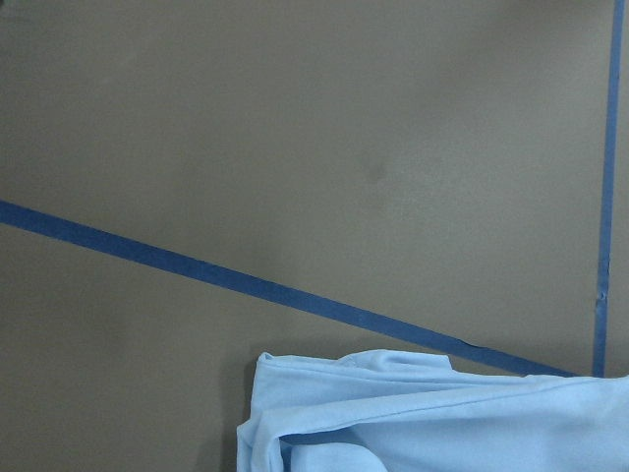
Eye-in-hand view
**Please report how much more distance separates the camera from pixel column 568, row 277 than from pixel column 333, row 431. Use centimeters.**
8.3 centimetres

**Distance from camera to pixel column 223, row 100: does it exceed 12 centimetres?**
Yes

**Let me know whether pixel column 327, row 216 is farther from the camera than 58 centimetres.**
No

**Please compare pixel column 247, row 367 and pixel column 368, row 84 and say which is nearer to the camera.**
Pixel column 247, row 367

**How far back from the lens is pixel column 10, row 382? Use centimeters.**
19.7 centimetres

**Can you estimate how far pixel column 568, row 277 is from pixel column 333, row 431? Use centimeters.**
19.1 centimetres

